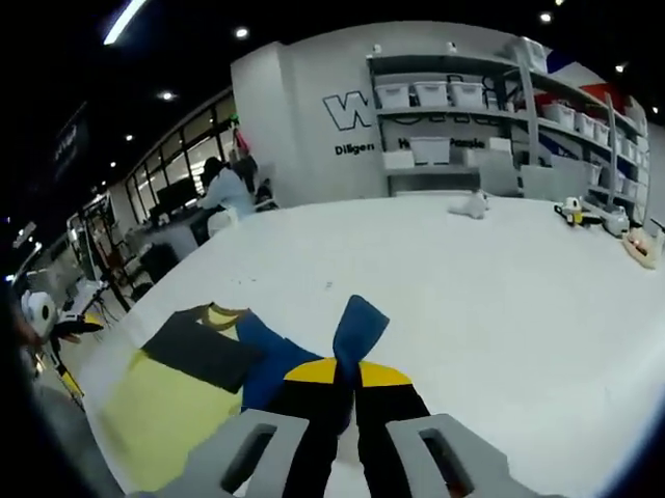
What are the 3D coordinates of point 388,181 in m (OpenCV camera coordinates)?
(0.484, -0.880, 2.331)

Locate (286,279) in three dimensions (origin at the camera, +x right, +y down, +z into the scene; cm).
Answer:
(-13.3, 4.6, 48.8)

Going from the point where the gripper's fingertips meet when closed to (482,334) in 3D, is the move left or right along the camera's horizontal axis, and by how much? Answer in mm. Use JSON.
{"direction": "right", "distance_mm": 192}

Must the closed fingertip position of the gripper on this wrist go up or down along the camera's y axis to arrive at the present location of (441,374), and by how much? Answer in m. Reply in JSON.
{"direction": "down", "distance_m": 0.091}

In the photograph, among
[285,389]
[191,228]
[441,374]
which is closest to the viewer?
[285,389]

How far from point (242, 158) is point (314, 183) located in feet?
3.131

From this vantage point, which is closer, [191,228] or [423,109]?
[423,109]

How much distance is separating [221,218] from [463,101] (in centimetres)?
245.9

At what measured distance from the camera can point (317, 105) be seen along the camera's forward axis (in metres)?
2.086

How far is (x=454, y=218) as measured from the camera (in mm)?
625

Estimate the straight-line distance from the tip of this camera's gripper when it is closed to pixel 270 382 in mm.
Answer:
210

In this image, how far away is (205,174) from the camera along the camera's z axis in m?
1.809

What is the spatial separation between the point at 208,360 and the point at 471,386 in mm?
401

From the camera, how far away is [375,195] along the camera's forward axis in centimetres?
252.9

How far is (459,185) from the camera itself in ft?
6.880

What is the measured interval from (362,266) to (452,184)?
85.26 inches

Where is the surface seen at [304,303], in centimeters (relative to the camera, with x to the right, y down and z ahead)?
(-7.5, 8.4, 40.6)

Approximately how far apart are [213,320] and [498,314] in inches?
21.12

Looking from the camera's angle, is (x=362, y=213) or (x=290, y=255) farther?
(x=362, y=213)

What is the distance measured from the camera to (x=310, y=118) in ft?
7.161

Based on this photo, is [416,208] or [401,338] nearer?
[401,338]

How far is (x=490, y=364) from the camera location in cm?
22.0

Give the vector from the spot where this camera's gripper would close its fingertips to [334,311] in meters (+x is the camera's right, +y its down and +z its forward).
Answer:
(-0.030, 0.036, 0.246)

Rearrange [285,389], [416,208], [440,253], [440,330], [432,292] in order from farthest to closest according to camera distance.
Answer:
[416,208], [440,253], [432,292], [440,330], [285,389]

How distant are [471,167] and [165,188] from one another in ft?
11.236

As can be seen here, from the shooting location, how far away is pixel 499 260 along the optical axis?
40.1 centimetres

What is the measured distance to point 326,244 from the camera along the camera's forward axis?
2.005 ft
